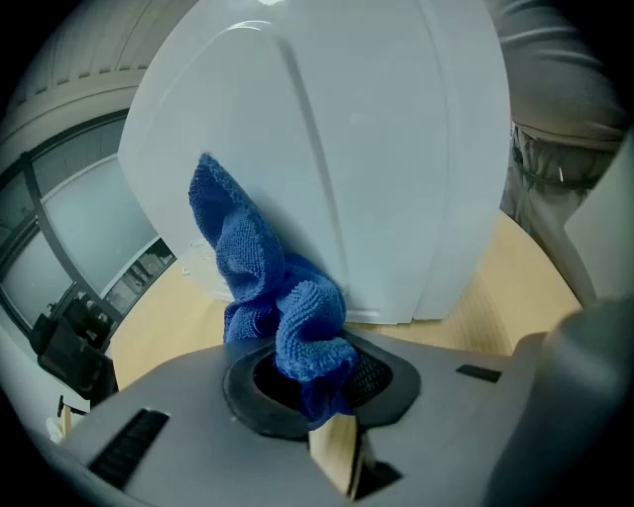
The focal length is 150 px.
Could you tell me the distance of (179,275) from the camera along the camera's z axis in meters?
0.30
